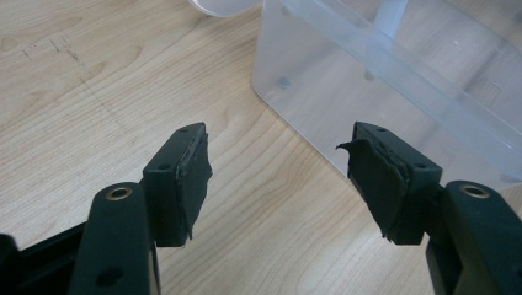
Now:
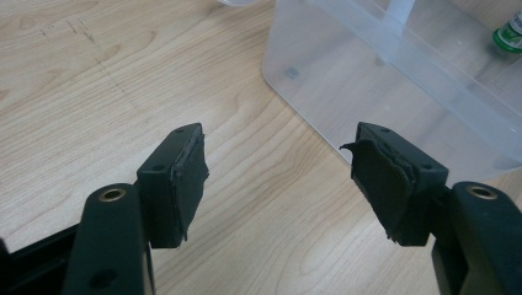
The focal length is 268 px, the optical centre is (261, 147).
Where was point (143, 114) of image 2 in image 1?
[129, 134]
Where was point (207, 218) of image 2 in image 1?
[198, 241]
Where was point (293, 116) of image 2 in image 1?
[285, 128]
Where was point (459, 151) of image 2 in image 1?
[457, 167]
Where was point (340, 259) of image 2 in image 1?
[338, 279]
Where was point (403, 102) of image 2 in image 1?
[396, 116]
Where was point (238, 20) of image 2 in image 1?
[226, 30]
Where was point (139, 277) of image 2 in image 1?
on the gripper
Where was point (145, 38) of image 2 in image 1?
[131, 54]
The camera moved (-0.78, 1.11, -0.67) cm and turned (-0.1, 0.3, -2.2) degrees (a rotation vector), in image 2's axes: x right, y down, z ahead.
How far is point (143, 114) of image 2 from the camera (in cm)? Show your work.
In image 1: (129, 134)
Lens distortion: small
Without the rotation = (129, 134) rotated by (0.1, -0.3, 2.2) degrees = (128, 128)
Shift in x = 128 - 143 = -15 px
Pixels from centre = 128 - 261 = -133 px
Depth = (focal length * move right - pixels from centre * move ahead) / shift = (268 * (-0.78) - (-133) * (-0.67)) / (-15) = (-209.04 - 89.11) / (-15) = -298.15 / (-15) = 19.9 cm
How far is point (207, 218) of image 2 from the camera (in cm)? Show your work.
In image 1: (198, 241)
Lens distortion: small
Without the rotation = (198, 241) rotated by (0.1, -0.3, 2.2) degrees = (193, 238)
Shift in y = 238 - 218 = 20 px
Pixels from centre = 238 - 147 = 91 px
Depth = (focal length * move down - pixels from centre * move ahead) / shift = (268 * 1.11 - 91 * (-0.67)) / 20 = (297.48 - (-60.97)) / 20 = 358.45 / 20 = 17.9 cm
